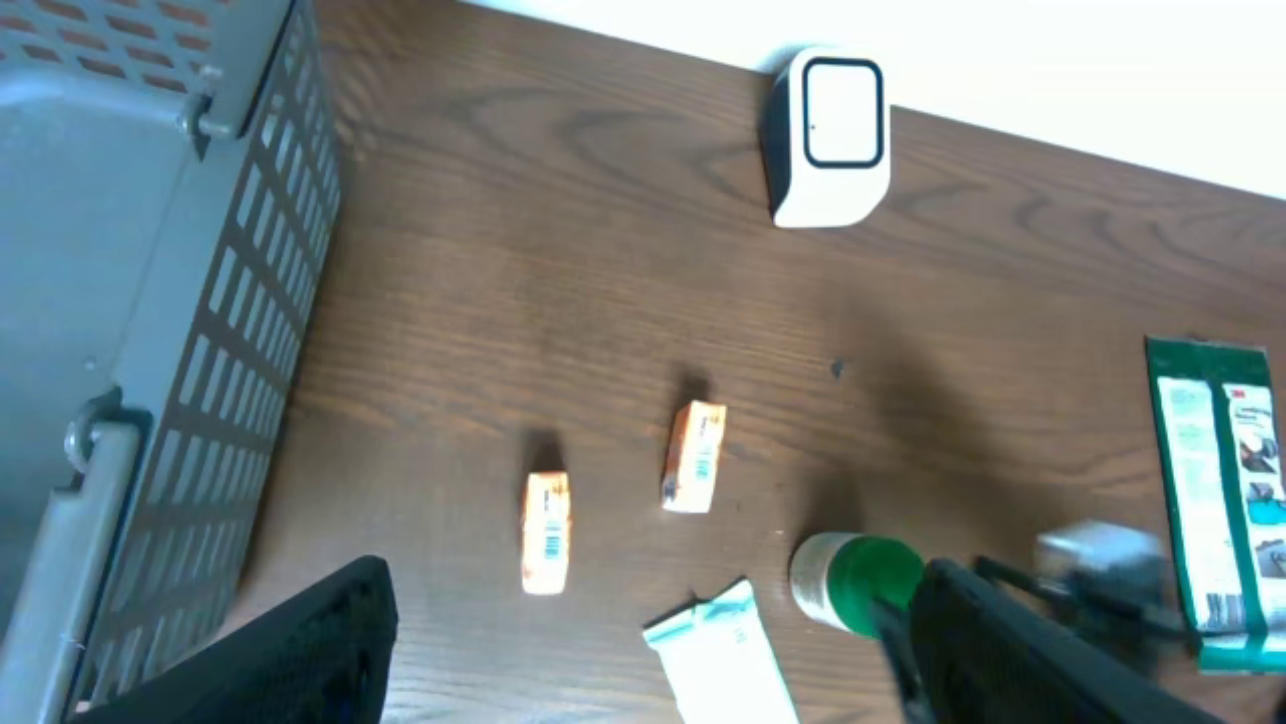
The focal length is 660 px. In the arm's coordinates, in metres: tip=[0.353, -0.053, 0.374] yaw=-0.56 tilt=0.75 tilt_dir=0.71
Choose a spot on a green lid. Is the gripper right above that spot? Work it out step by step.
Green lid: pixel (877, 566)
Going straight down, the gripper lands at: (500, 542)
Gap right in the picture ≈ 0.229 m
Gap up in the picture ≈ -0.012 m
Picture right, in the arm's axes = (cos(yaw), sin(yaw)) = (cos(-0.56), sin(-0.56)) = (0.847, -0.531)
Picture up, in the arm's axes = (-sin(yaw), cos(yaw)) = (0.531, 0.847)
Move = gap right × picture right + gap up × picture up = 0.229 × (0.847, -0.531) + (-0.012) × (0.531, 0.847) = (0.188, -0.132) m
New position = tip + move = (0.353, -0.053) + (0.188, -0.132) = (0.541, -0.185) m
Distance to move = √(0.188² + (-0.132)²) = 0.230 m
Lined up (within 0.02 m)? 0.230 ≥ 0.02, so no
